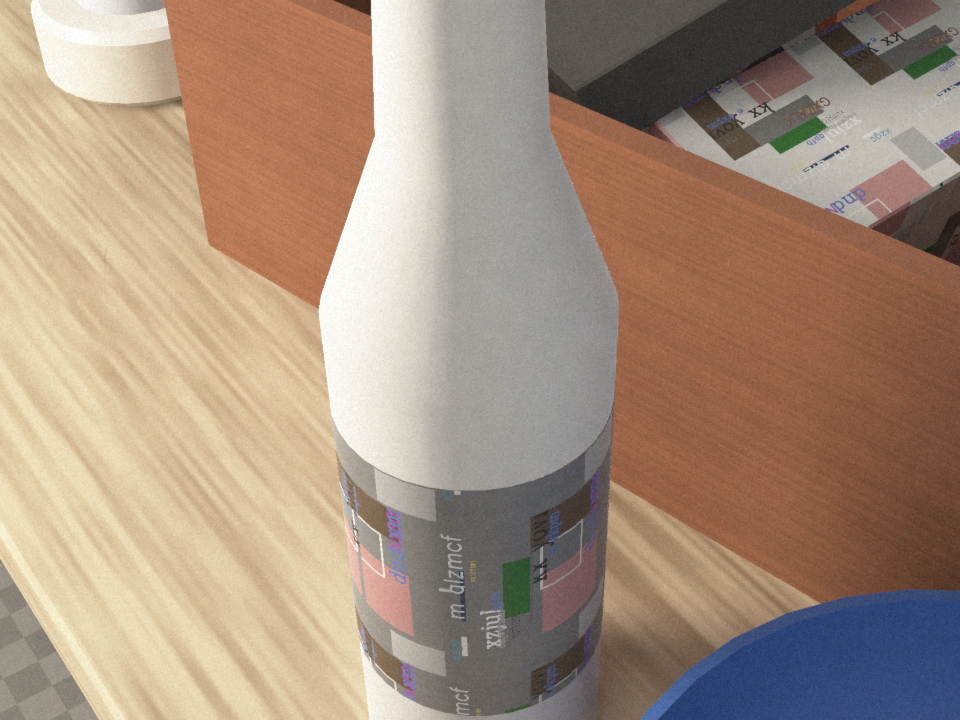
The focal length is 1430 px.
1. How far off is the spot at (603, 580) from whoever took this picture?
33.3 cm
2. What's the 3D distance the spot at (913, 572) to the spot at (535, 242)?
17.0 cm
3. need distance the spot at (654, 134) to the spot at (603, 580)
14.9 cm
